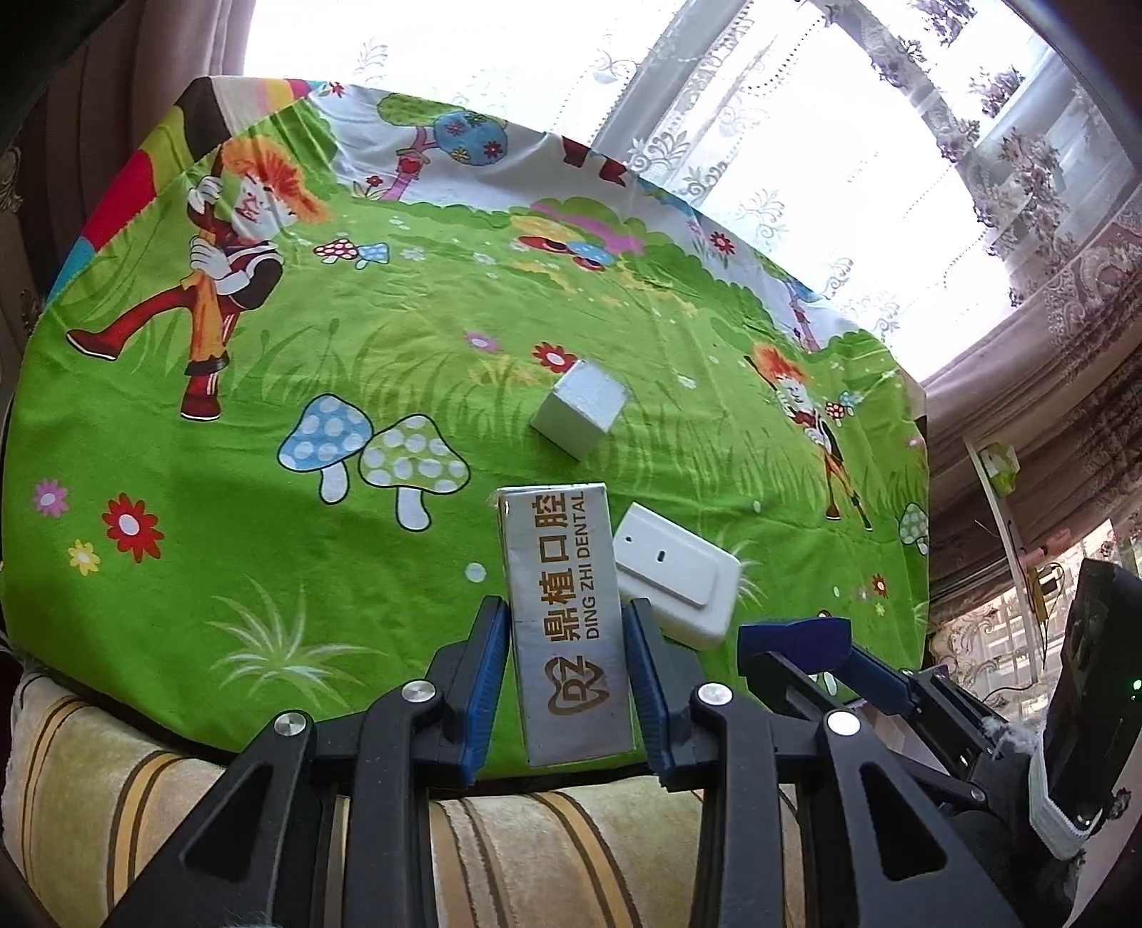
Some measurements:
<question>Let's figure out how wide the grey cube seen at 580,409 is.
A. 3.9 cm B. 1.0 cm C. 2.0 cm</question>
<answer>A. 3.9 cm</answer>
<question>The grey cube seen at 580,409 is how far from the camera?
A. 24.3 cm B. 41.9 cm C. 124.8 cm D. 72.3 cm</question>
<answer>A. 24.3 cm</answer>
